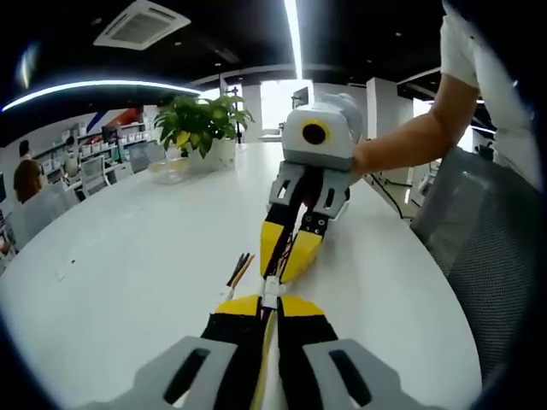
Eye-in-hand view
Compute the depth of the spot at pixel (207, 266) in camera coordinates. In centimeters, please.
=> 20.0cm
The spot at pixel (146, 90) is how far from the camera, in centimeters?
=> 361.5cm
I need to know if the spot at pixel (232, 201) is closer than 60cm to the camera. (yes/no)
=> Yes
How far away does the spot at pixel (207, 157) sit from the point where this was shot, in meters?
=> 0.609m
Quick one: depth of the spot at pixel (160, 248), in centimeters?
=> 23.1cm
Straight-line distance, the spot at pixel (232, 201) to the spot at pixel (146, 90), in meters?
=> 6.241m
